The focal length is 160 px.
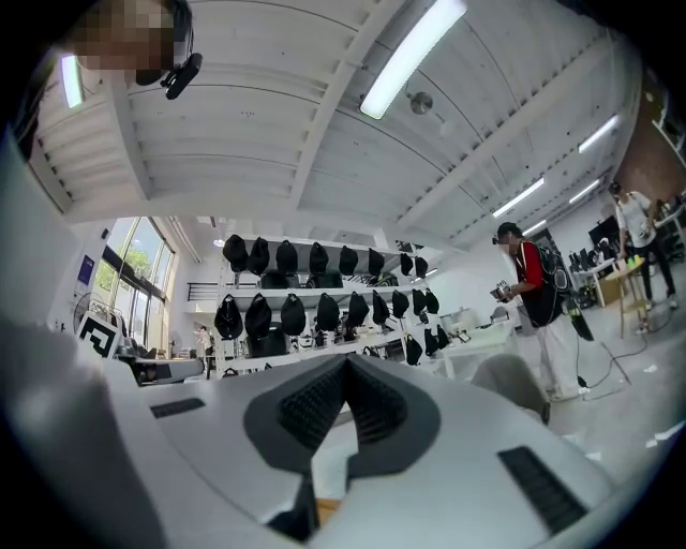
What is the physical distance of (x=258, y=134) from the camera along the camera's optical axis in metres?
1.139

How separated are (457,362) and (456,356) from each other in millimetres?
66

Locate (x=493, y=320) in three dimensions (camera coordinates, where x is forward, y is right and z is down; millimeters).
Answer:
(3169, 3688, 1102)

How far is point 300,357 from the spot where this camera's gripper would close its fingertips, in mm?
935

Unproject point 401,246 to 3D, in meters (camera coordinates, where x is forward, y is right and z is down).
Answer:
(4.818, 1.696, -0.929)

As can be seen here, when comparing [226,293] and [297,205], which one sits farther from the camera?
[297,205]

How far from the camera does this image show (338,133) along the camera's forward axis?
1.317 m

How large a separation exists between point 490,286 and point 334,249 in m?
4.574

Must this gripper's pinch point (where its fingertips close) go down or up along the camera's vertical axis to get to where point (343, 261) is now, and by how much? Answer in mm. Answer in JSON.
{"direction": "up", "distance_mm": 172}

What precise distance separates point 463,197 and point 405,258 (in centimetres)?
205.7

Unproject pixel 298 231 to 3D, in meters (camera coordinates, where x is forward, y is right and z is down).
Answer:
(4.474, -1.380, -1.299)

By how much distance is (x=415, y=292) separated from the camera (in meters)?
1.532

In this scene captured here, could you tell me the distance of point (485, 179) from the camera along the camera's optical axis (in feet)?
6.423

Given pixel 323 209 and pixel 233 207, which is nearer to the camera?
pixel 233 207

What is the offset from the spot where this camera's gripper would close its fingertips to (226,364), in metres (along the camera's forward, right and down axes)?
(0.588, -0.639, 0.421)

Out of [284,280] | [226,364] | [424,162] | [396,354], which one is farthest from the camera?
[396,354]

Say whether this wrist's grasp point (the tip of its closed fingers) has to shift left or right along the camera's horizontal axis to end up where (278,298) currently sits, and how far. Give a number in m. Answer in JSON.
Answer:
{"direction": "left", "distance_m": 0.438}

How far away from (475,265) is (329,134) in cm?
482.7

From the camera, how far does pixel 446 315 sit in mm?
4546

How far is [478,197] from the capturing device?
237.8 centimetres

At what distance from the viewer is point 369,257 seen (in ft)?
4.763

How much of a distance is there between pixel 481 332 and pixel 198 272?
27.653 ft

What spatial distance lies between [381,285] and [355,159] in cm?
147.6

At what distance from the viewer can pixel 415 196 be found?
2324 millimetres

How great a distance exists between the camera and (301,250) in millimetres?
1286

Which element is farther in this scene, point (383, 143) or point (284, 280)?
point (383, 143)

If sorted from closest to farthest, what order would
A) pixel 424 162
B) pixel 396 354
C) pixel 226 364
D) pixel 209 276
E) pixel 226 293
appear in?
pixel 226 364, pixel 226 293, pixel 424 162, pixel 396 354, pixel 209 276
